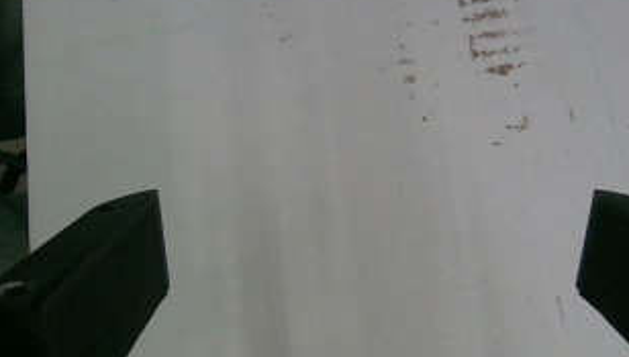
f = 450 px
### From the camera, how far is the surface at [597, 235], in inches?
approx. 3.5 in

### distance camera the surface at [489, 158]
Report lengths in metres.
approx. 0.229 m

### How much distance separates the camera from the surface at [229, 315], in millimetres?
approx. 196 mm

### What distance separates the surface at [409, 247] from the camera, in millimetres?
approx. 212 mm

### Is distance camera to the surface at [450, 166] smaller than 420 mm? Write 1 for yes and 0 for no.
1

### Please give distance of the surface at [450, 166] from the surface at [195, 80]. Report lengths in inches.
approx. 5.3 in

